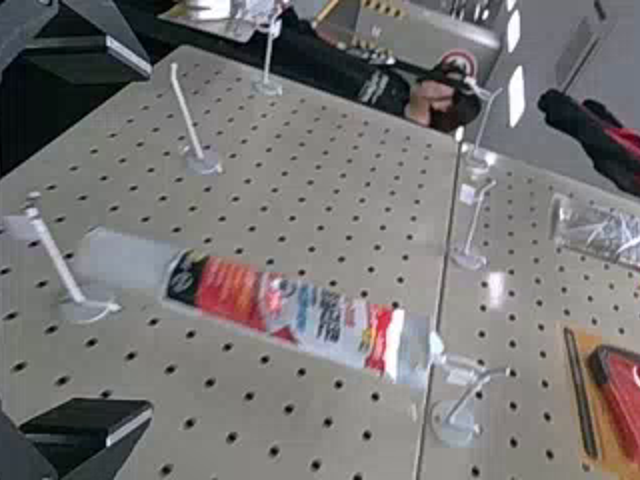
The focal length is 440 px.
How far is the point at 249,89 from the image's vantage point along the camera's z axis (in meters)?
0.559

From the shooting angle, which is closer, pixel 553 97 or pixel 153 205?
pixel 153 205

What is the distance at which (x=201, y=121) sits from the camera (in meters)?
0.501

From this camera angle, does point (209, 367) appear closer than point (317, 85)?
Yes

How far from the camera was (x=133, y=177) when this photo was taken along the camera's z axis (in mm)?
425

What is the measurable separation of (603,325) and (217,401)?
1.187ft

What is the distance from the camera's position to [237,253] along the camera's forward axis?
39.1cm

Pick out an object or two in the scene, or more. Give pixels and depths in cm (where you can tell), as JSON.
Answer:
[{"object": "tube", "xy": [281, 309], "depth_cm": 24.5}, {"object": "pegboard", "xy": [331, 171], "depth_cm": 48.3}, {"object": "hook", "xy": [461, 415]}]

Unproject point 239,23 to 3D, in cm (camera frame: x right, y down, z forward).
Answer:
(-8.9, -24.3, 49.2)

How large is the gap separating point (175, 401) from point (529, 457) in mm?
256

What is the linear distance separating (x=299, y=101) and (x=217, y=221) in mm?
232

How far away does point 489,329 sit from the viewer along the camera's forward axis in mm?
377

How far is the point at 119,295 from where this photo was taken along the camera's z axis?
343 mm

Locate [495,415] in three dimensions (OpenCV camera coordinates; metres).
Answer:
(0.136, 0.136, 0.325)

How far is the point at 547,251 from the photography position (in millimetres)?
458

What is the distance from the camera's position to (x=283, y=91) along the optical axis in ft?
1.870

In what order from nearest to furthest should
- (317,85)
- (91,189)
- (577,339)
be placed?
1. (577,339)
2. (91,189)
3. (317,85)

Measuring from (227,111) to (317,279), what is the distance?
0.836 ft
